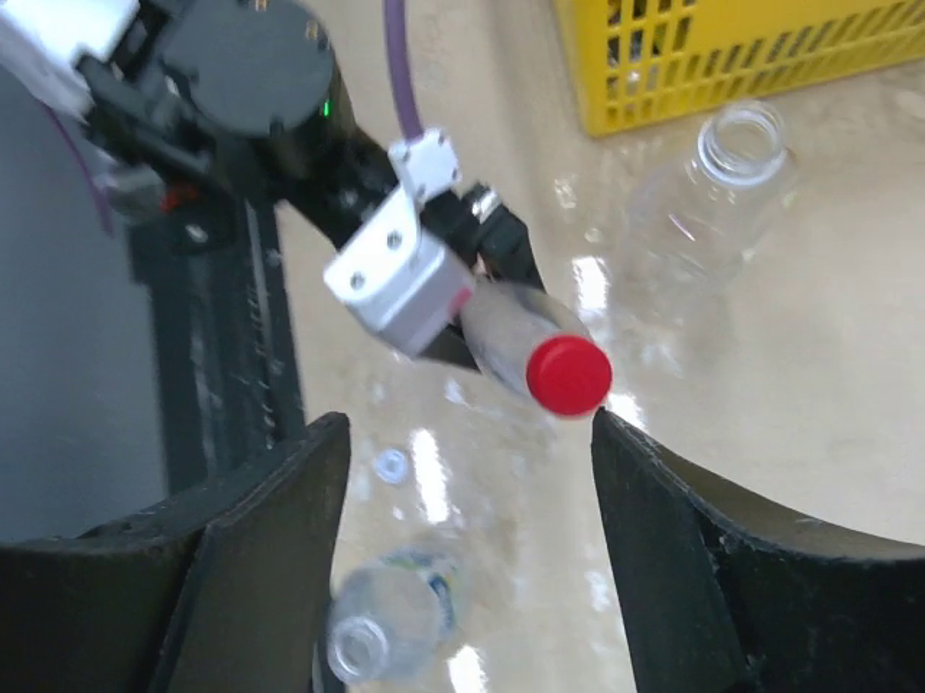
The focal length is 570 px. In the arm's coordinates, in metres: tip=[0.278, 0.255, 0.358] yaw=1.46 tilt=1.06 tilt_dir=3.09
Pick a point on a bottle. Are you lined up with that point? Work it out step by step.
Bottle: pixel (528, 342)
Going straight down, the gripper lands at: (514, 447)
Gap right in the picture ≈ 0.015 m
Gap up in the picture ≈ 0.038 m
Picture right, in the arm's axes = (cos(yaw), sin(yaw)) = (cos(1.46), sin(1.46)) = (0.111, 0.994)
Picture up, in the arm's axes = (-sin(yaw), cos(yaw)) = (-0.994, 0.111)
Move = gap right * picture right + gap up * picture up = 0.015 * (0.111, 0.994) + 0.038 * (-0.994, 0.111) = (-0.036, 0.019) m
Target = tip + move = (0.278, 0.255) + (-0.036, 0.019) = (0.242, 0.274) m
Distance to move = sqrt((-0.036)^2 + 0.019^2) = 0.041 m
Lined up (within 0.02 m)? 0.041 >= 0.02, so no
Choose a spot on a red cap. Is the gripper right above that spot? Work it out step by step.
Red cap: pixel (570, 374)
Going straight down, the gripper lands at: (514, 447)
Gap right in the picture ≈ 0.031 m
Gap up in the picture ≈ 0.023 m
Picture right, in the arm's axes = (cos(yaw), sin(yaw)) = (cos(1.46), sin(1.46)) = (0.111, 0.994)
Picture up, in the arm's axes = (-sin(yaw), cos(yaw)) = (-0.994, 0.111)
Move = gap right * picture right + gap up * picture up = 0.031 * (0.111, 0.994) + 0.023 * (-0.994, 0.111) = (-0.019, 0.033) m
Target = tip + move = (0.278, 0.255) + (-0.019, 0.033) = (0.259, 0.288) m
Distance to move = sqrt((-0.019)^2 + 0.033^2) = 0.038 m
Lined up (within 0.02 m)? 0.038 >= 0.02, so no
